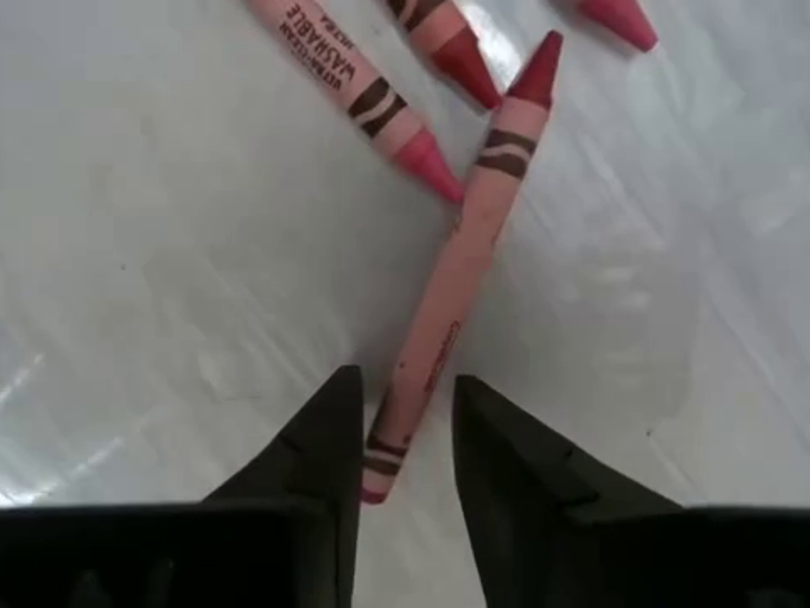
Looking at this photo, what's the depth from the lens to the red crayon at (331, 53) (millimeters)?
I'd say 100 mm.
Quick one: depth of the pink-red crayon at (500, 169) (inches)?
It's 3.9 in away.
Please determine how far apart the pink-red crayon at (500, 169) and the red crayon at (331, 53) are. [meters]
About 0.038 m, straight-line.
